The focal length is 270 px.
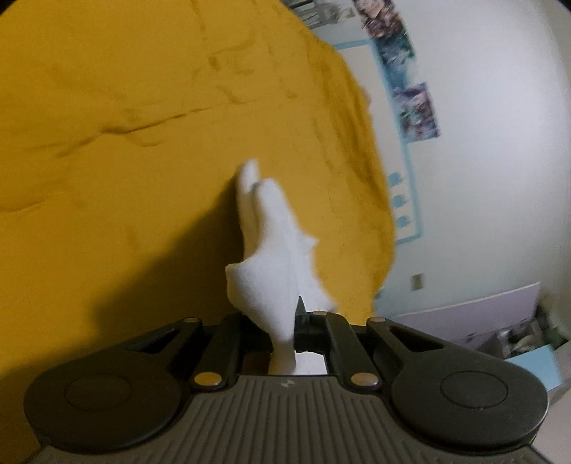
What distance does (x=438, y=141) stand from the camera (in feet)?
5.959

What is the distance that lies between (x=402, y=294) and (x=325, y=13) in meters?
2.488

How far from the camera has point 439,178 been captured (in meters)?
1.927

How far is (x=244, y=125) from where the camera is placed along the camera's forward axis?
1.078ft

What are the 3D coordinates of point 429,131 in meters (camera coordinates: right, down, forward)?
(1.132, -0.876, 1.802)

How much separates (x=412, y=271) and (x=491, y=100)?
1747mm

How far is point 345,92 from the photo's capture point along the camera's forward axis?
1397 mm

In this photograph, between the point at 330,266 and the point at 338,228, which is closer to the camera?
the point at 330,266

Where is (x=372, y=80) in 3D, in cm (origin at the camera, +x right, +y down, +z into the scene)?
(64.8, -123.5, 172.2)

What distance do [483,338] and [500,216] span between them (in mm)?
1143

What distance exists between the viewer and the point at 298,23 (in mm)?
932

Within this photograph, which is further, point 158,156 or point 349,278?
point 349,278

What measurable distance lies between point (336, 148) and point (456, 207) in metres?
1.402

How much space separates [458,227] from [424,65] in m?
1.405

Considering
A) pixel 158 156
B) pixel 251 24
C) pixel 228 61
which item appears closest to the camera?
pixel 158 156

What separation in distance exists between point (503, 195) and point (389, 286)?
140.5 centimetres

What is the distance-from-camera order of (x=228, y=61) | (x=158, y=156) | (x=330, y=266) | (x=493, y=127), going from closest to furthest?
(x=158, y=156)
(x=228, y=61)
(x=330, y=266)
(x=493, y=127)

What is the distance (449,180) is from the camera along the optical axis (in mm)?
1911

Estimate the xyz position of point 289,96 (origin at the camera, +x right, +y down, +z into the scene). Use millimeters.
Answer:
(3, -365, 609)

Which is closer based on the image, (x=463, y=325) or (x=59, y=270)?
(x=59, y=270)

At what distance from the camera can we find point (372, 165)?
5.400ft

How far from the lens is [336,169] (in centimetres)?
114.3

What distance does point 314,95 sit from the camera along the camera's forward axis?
3.218 ft
